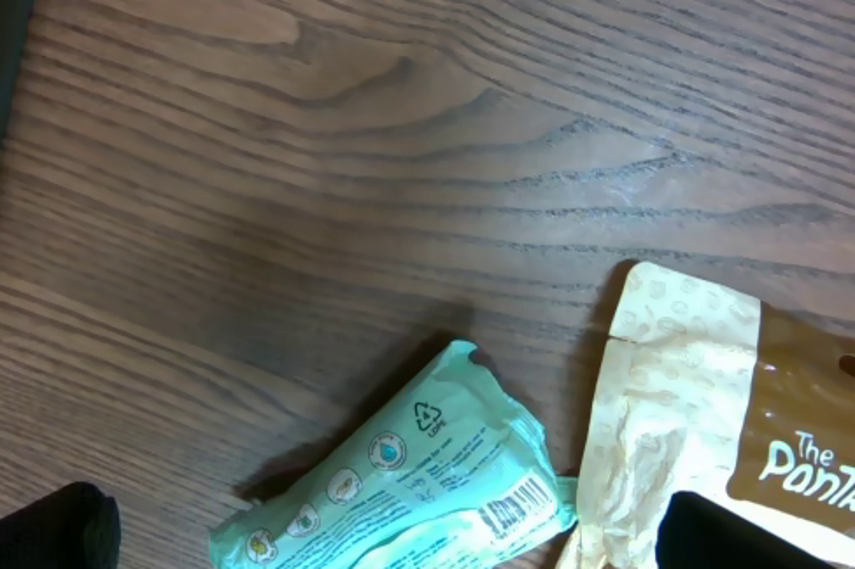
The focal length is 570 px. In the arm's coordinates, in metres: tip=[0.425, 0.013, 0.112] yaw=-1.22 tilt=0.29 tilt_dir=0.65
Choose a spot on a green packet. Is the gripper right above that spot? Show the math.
Green packet: at (435, 496)
Going straight down, the gripper lands at: (406, 350)
Gap right in the image ≈ 0.012 m
Gap up in the image ≈ -0.045 m
Image right, in the arm's axes = (cos(yaw), sin(yaw)) = (cos(-1.22), sin(-1.22)) = (0.344, -0.939)
Image up, in the arm's axes = (-sin(yaw), cos(yaw)) = (0.939, 0.344)
Move = gap right * image right + gap up * image up = 0.012 * (0.344, -0.939) + (-0.045) * (0.939, 0.344) = (-0.038, -0.027) m
Goal = tip + move = (0.425, 0.013) + (-0.038, -0.027) = (0.387, -0.014) m
Length of the move = sqrt((-0.038)^2 + (-0.027)^2) = 0.047 m
Lined up (within 0.02 m)? 0.047 >= 0.02, so no
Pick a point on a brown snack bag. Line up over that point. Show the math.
Brown snack bag: at (766, 414)
Going straight down, the gripper lands at: (406, 350)
Gap right in the image ≈ 0.112 m
Gap up in the image ≈ -0.008 m
Image right, in the arm's axes = (cos(yaw), sin(yaw)) = (cos(-1.22), sin(-1.22)) = (0.344, -0.939)
Image up, in the arm's axes = (-sin(yaw), cos(yaw)) = (0.939, 0.344)
Move = gap right * image right + gap up * image up = 0.112 * (0.344, -0.939) + (-0.008) * (0.939, 0.344) = (0.031, -0.108) m
Goal = tip + move = (0.425, 0.013) + (0.031, -0.108) = (0.456, -0.095) m
Length of the move = sqrt(0.031^2 + (-0.108)^2) = 0.112 m
Lined up before the move (within 0.02 m)? 0.112 >= 0.02, so no
